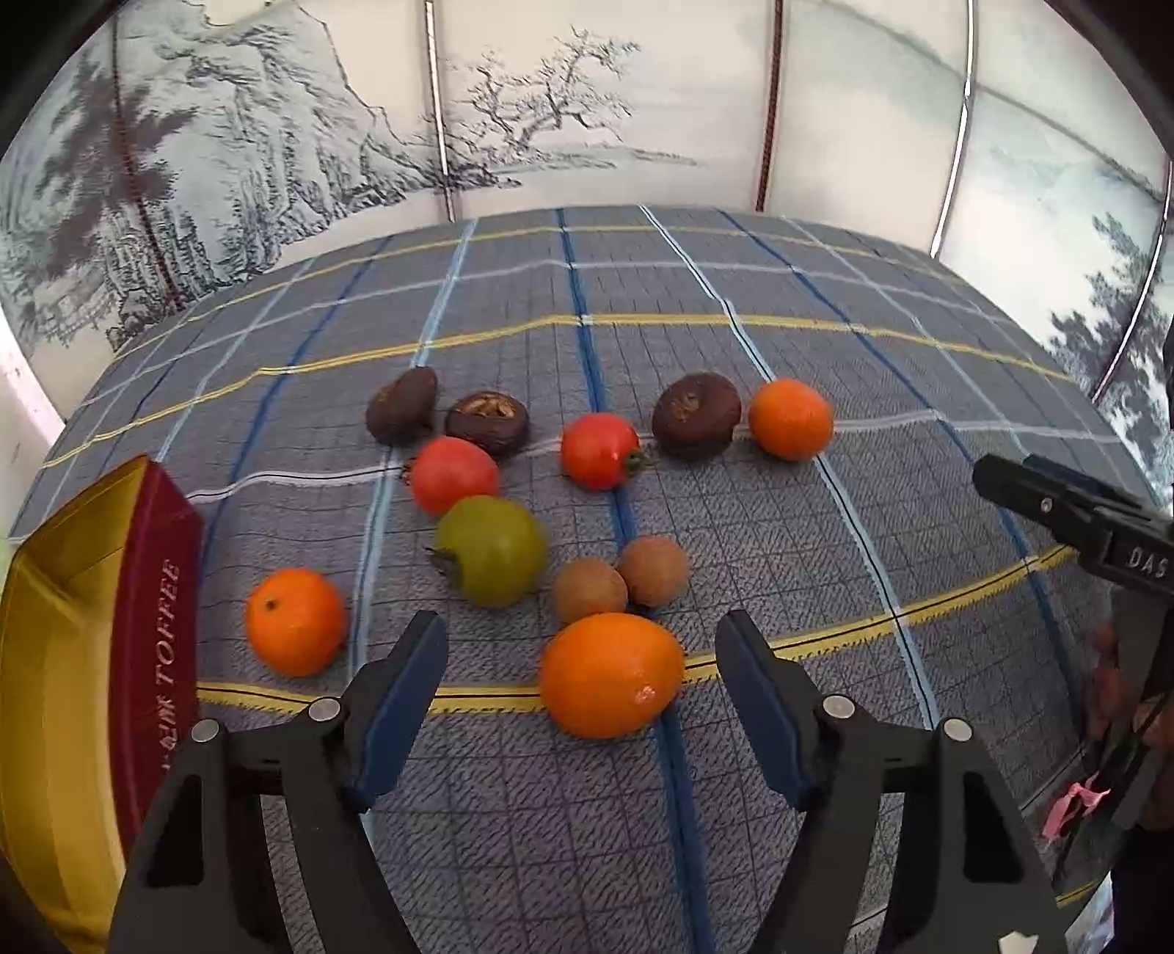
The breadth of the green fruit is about 3.4 cm.
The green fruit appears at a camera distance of 13.6 cm.
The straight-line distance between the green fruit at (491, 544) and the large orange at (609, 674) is 5.3 cm.
